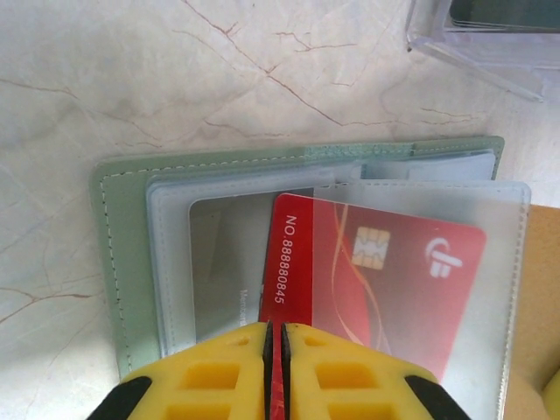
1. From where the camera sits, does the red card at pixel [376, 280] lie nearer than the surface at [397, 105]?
yes
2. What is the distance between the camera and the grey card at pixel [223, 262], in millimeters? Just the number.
101
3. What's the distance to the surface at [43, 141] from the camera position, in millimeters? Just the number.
74
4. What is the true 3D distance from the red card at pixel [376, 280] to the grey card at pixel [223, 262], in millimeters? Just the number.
44
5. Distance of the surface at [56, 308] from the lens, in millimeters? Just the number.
86
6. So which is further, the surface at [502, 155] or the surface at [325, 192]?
surface at [502, 155]
